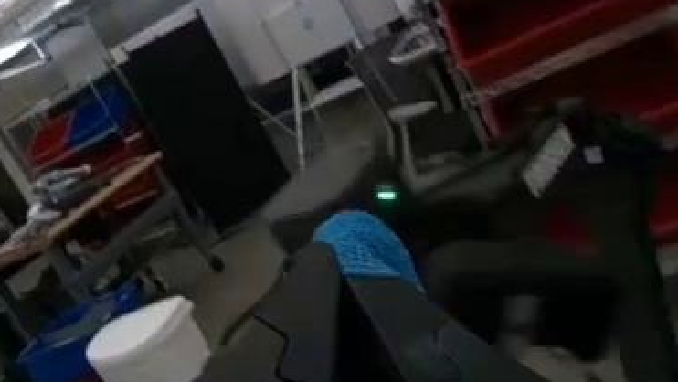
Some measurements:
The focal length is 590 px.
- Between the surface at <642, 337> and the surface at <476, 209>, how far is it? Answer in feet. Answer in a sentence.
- In the real scene, the surface at <476, 209> and the surface at <642, 337> are separated by 1.1 feet, point to point.
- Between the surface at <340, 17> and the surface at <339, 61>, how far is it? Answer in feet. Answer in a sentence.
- In the real scene, the surface at <339, 61> and the surface at <340, 17> are separated by 1.3 feet, point to point.
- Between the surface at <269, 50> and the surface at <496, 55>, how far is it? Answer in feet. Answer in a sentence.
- In the real scene, the surface at <496, 55> and the surface at <269, 50> are separated by 12.9 feet, point to point.
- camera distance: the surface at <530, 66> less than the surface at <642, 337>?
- no
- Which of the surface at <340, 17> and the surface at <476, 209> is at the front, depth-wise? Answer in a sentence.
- Between the surface at <340, 17> and the surface at <476, 209>, the one closer to the camera is the surface at <476, 209>.
